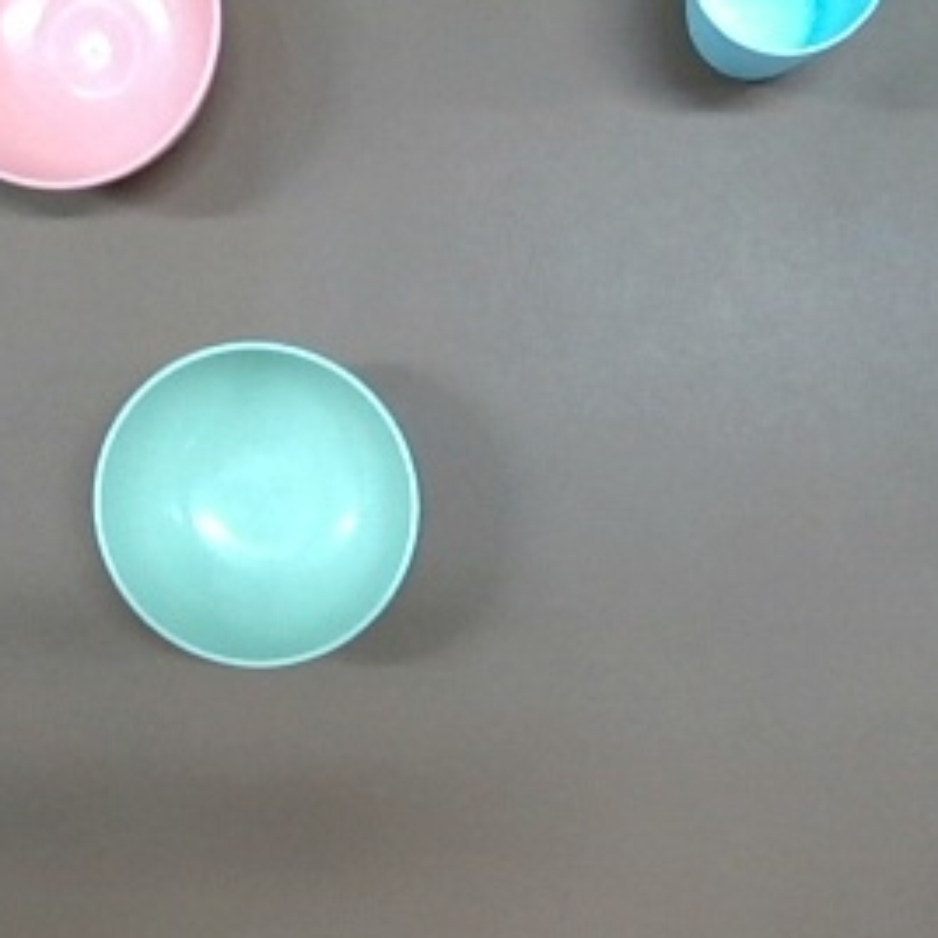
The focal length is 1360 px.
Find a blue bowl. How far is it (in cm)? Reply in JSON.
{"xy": [250, 481], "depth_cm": 59.6}
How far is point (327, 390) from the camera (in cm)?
58.1
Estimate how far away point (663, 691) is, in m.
0.62
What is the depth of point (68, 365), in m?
0.61
